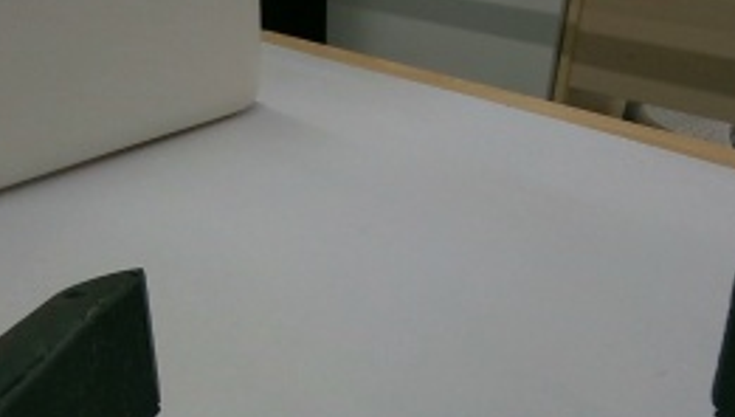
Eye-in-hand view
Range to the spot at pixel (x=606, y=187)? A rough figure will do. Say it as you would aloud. three hundred fifty-three millimetres
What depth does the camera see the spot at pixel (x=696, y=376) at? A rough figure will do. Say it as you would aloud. two hundred seventeen millimetres
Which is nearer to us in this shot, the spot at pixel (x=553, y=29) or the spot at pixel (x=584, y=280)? the spot at pixel (x=584, y=280)
